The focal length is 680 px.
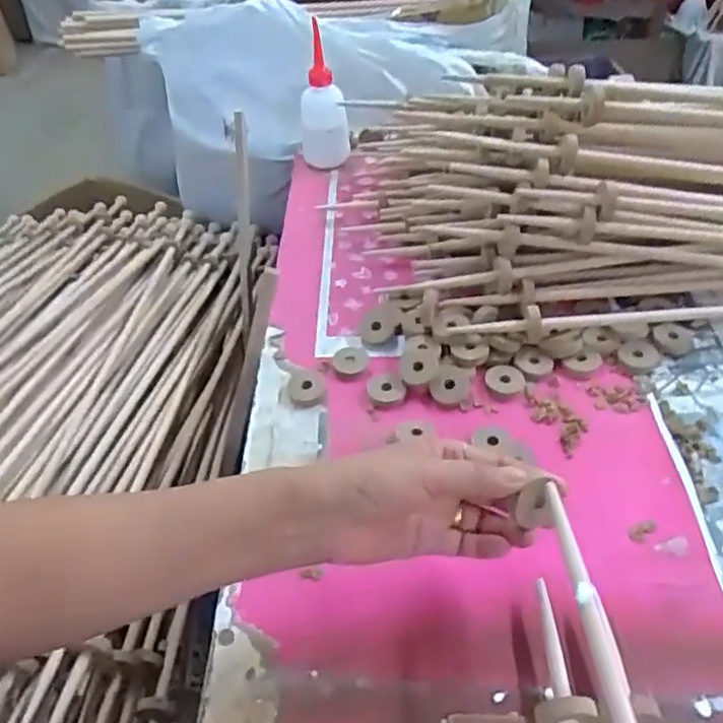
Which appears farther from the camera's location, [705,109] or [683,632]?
[705,109]

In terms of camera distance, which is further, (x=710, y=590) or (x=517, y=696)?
(x=710, y=590)

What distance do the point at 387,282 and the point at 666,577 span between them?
0.380m

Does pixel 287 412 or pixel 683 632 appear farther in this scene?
pixel 287 412

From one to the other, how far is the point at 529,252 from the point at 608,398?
15.2cm

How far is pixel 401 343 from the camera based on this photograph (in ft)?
2.112

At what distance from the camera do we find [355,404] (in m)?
0.600

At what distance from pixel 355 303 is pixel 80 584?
0.410 m

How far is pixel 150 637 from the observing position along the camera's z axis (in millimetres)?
618

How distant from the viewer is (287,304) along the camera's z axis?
71.1 centimetres

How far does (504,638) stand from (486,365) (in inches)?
9.59

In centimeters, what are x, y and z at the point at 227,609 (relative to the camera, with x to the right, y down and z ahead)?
(-9.2, 17.2, 46.7)

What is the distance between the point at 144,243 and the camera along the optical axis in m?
0.997

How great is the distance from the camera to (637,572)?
1.549ft

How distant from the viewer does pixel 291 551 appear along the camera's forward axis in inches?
15.31

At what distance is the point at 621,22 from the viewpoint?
194.1 cm

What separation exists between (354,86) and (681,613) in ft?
2.514

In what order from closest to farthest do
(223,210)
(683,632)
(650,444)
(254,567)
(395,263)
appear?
(254,567) → (683,632) → (650,444) → (395,263) → (223,210)

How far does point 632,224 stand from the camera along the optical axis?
2.006 feet

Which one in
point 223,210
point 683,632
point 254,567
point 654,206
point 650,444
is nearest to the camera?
point 254,567

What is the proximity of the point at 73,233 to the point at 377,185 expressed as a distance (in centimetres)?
53.9

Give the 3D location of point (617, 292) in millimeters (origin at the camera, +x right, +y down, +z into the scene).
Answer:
(242, -65, 640)

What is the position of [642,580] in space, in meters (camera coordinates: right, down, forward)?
(0.195, 0.152, 0.469)
